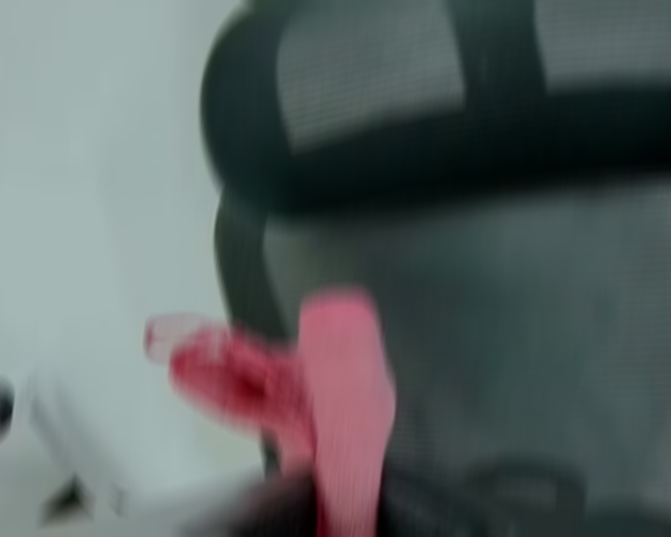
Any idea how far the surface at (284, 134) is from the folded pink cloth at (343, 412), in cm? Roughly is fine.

16

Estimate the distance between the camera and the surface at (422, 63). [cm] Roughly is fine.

15

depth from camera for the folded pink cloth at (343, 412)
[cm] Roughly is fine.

9

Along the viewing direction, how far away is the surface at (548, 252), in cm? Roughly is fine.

15

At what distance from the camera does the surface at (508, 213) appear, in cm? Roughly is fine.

16

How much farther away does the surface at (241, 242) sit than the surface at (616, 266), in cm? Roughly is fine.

14

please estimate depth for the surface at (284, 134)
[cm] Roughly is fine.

17

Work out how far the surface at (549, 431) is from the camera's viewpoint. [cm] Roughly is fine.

14

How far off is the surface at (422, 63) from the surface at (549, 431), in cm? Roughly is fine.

23

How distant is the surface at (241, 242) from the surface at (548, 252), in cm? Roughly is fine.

25

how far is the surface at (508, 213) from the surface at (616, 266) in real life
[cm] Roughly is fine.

7

